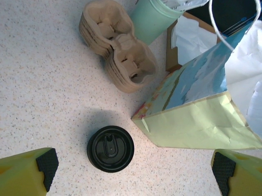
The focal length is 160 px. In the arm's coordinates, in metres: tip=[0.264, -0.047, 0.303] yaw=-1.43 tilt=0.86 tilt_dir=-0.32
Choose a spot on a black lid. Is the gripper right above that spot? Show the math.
Black lid: at (110, 148)
Where the gripper would land: (71, 145)
Error right in the picture ≈ 0.071 m
Error up in the picture ≈ -0.005 m
Picture right, in the arm's axes = (cos(yaw), sin(yaw)) = (cos(-1.43), sin(-1.43)) = (0.140, -0.990)
Picture up, in the arm's axes = (-sin(yaw), cos(yaw)) = (0.990, 0.140)
Move = error right * picture right + error up * picture up = 0.071 * (0.140, -0.990) + (-0.005) * (0.990, 0.140) = (0.005, -0.071) m
Goal = tip + move = (0.264, -0.047) + (0.005, -0.071) = (0.269, -0.118) m
Length of the move = sqrt(0.005^2 + (-0.071)^2) = 0.071 m
Lined up (within 0.02 m)? 0.071 >= 0.02, so no
